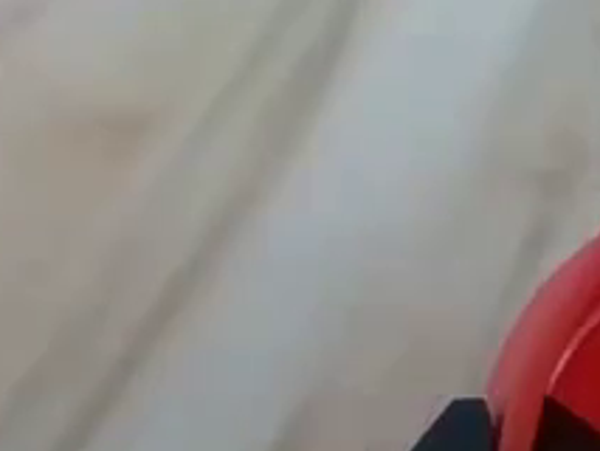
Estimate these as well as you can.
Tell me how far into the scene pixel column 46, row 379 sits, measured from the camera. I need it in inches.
Approximately 5.8 inches.
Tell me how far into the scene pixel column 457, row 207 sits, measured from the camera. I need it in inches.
Approximately 6.5 inches.
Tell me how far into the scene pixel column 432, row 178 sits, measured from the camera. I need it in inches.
Approximately 6.6 inches.
